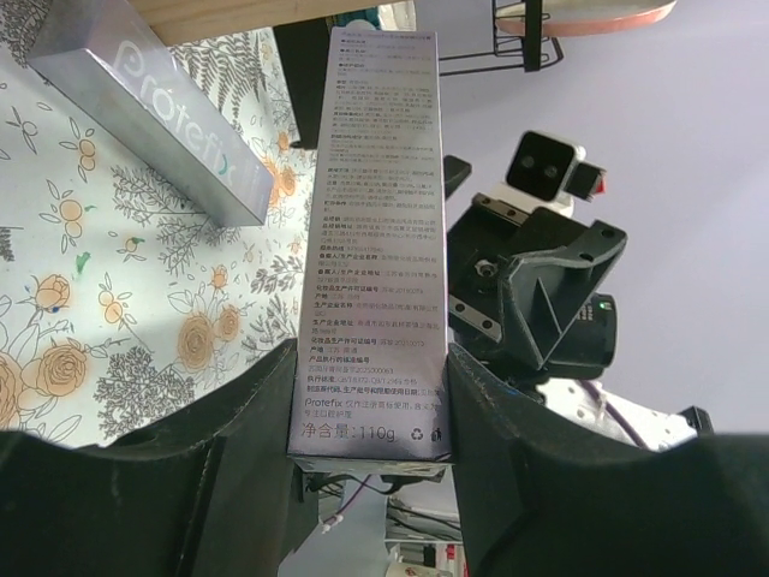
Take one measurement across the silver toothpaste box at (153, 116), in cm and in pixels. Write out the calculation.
True size ≈ 5.4 cm
Opposite edges: (128, 147), (188, 77)
Apparent size = √((188 − 128)² + (147 − 77)²) = 92 px
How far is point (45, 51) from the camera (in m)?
0.216
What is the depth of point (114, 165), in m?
0.270
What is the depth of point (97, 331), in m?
0.259
